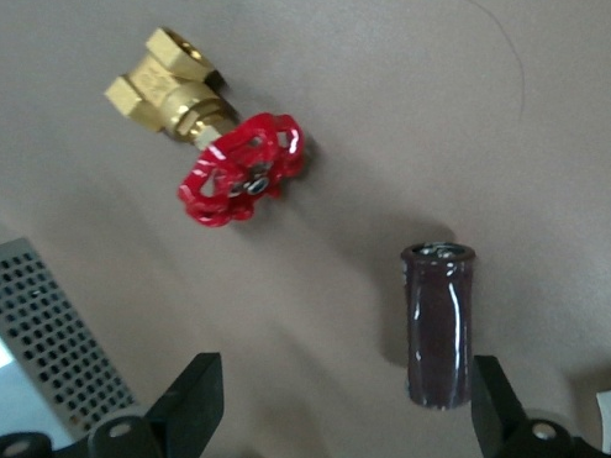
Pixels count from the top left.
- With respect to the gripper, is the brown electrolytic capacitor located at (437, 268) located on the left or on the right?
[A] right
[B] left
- A
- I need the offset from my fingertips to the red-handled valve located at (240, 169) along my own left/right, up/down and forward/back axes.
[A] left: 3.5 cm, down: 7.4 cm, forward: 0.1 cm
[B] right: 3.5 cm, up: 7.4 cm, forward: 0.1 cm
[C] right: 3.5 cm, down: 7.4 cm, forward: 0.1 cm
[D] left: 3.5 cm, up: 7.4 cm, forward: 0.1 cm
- D
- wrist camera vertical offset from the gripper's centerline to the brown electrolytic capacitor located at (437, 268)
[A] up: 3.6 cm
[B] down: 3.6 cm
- A
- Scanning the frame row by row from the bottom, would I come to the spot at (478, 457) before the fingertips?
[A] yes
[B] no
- A
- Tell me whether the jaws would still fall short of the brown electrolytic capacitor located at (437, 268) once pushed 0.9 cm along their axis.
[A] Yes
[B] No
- A
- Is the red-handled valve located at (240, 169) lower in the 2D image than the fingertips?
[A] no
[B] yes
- A
